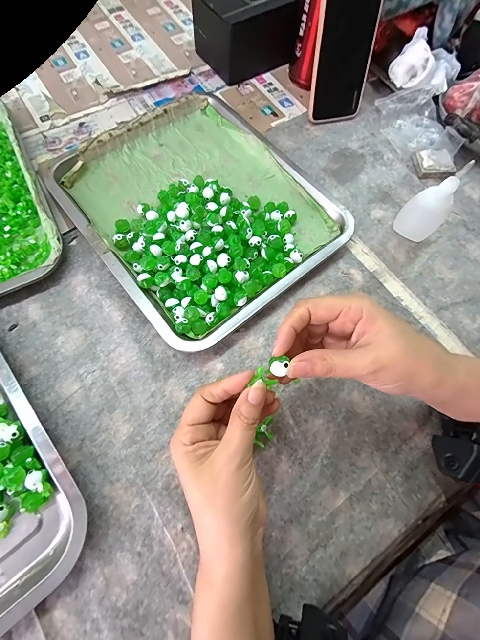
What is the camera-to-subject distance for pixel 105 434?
263 millimetres

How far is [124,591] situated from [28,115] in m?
0.572

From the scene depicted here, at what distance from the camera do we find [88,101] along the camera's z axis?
41.1 cm

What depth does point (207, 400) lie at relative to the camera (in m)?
0.196

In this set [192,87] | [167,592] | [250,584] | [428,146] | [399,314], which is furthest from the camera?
[192,87]

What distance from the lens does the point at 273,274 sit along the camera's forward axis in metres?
0.306

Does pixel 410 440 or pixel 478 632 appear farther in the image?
pixel 410 440

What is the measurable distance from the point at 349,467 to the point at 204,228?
0.288m

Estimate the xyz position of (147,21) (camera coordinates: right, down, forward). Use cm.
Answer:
(-15.8, -50.8, 47.7)

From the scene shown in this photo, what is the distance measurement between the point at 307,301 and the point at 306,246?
0.165 m

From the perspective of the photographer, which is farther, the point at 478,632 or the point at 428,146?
the point at 428,146

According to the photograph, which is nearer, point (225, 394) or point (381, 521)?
point (225, 394)

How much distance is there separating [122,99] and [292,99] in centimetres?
25.5

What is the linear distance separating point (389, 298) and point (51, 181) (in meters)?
0.418

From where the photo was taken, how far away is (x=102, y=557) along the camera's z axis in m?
0.231

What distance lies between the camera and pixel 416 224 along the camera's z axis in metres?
0.330

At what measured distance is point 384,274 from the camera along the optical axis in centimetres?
33.3

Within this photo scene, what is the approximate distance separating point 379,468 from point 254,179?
36.1cm

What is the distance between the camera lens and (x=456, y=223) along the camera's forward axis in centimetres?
35.7

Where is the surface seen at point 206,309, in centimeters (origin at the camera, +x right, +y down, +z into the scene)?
(-3.6, -1.1, 29.5)

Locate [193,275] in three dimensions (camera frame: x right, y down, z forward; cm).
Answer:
(-4.9, -4.6, 29.4)

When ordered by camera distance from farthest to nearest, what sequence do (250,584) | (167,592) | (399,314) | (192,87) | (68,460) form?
(192,87), (399,314), (68,460), (167,592), (250,584)

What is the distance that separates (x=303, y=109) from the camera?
423mm
